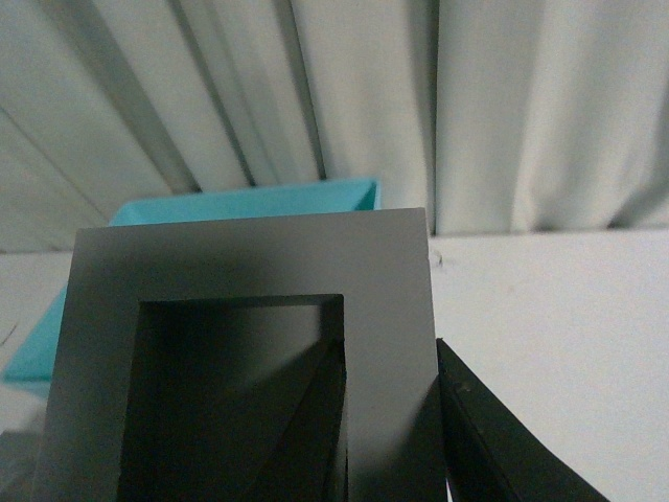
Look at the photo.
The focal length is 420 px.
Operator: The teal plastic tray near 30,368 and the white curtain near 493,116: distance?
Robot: A straight line from the teal plastic tray near 30,368 to the white curtain near 493,116 would be 0.468 m long.
